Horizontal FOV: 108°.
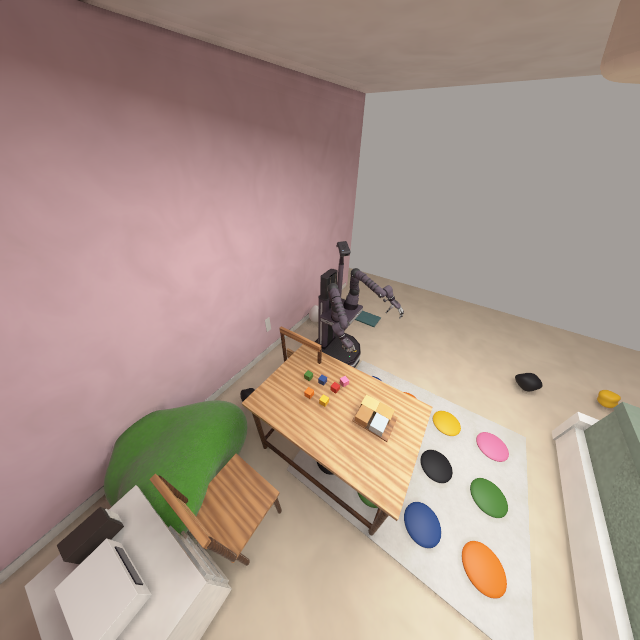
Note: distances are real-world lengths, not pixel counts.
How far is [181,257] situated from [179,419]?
1.34 meters

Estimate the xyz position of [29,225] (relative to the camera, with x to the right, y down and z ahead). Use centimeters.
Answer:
(-140.5, -45.7, 110.3)

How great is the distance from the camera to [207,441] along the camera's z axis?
175.2cm

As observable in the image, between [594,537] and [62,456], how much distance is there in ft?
11.86

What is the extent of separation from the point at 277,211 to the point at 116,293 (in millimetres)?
1592

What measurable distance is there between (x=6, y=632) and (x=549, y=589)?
3.42 m

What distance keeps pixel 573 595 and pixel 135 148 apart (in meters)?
3.92

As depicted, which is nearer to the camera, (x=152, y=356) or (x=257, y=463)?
(x=152, y=356)

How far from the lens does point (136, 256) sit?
4.944 ft

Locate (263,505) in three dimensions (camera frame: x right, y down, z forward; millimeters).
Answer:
(-371, 1217, 1497)

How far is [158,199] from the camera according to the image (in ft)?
4.91

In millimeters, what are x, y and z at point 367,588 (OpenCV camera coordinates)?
(316, 1786, 1517)

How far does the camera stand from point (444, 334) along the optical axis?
11.521 feet

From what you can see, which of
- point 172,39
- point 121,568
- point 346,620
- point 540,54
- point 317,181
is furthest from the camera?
point 317,181

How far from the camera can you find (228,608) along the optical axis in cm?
144.6

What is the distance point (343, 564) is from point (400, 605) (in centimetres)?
39.5

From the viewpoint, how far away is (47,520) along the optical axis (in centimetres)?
162.2

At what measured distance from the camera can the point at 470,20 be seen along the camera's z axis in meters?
1.12

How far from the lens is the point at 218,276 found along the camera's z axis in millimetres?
2080

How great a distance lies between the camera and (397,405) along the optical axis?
5.607ft

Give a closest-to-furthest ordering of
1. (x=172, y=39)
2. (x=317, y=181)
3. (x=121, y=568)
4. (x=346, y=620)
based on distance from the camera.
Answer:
(x=121, y=568)
(x=172, y=39)
(x=346, y=620)
(x=317, y=181)

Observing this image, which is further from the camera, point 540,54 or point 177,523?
point 540,54
